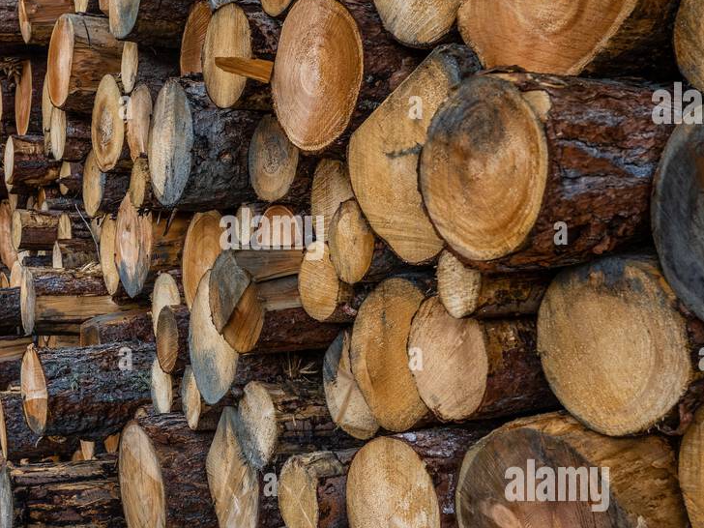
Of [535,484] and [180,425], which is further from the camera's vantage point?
[180,425]

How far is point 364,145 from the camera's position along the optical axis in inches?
75.3

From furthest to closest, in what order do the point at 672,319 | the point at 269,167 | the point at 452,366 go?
1. the point at 269,167
2. the point at 452,366
3. the point at 672,319

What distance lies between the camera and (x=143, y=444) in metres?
2.68

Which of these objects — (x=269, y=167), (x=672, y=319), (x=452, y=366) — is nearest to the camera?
(x=672, y=319)

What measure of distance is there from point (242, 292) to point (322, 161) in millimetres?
422

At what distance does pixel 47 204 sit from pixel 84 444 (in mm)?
1234

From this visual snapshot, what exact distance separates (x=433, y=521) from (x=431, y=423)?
0.23 meters

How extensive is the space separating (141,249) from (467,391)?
1.68 metres

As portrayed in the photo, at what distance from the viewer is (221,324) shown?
7.63ft

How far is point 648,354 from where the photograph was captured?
1.40 m

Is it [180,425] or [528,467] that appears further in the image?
[180,425]

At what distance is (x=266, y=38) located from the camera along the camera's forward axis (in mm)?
2260

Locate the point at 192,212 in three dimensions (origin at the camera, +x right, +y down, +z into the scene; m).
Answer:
(-0.57, -0.18, 2.90)

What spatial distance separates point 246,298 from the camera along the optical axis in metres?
2.26

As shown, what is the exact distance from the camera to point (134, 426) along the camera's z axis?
9.03ft

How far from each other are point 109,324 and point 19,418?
53 cm

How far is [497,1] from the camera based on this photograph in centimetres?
165

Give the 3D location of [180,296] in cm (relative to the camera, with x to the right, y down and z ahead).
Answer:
(-62, 12, 292)

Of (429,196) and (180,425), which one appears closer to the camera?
(429,196)

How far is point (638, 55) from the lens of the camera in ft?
5.03

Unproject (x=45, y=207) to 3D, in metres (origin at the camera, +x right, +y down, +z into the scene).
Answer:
(-1.52, -0.28, 3.95)

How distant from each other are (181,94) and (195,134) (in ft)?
0.56
